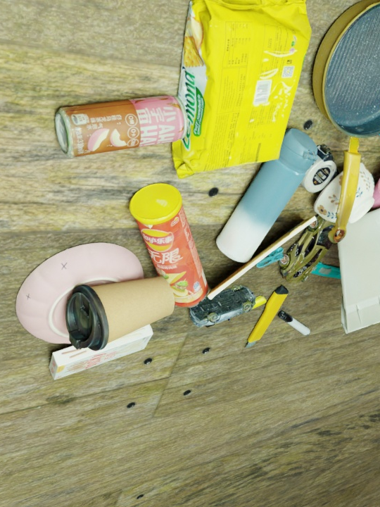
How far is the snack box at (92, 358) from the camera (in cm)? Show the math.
Opposite edges: (49, 367), (153, 333)
Physical span parallel to the image plane: about 17.4 cm
Span in the image = sqrt((153 - 49)^2 + (367 - 333)^2) = 109 px
Focal length: about 650 px
Distance from the camera = focal length * physical span / span in the image = 650 * 17.4 / 109 = 103.8 cm
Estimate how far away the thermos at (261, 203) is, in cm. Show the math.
Opposite edges: (308, 135), (226, 256)
Physical span parallel to the image plane: about 22.4 cm
Span in the image = sqrt((308 - 226)^2 + (256 - 135)^2) = 146 px
Distance from the camera = focal length * physical span / span in the image = 650 * 22.4 / 146 = 99.7 cm
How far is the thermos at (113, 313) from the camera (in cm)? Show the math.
Opposite edges: (66, 320), (174, 308)
Physical span parallel to the image plane: about 15.4 cm
Span in the image = sqrt((174 - 66)^2 + (320 - 308)^2) = 109 px
Distance from the camera = focal length * physical span / span in the image = 650 * 15.4 / 109 = 91.8 cm
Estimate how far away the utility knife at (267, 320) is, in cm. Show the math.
Opposite edges: (283, 285), (250, 346)
Physical span parallel to the image plane: about 13.6 cm
Span in the image = sqrt((283 - 250)^2 + (346 - 285)^2) = 69 px
Distance from the camera = focal length * physical span / span in the image = 650 * 13.6 / 69 = 128.1 cm
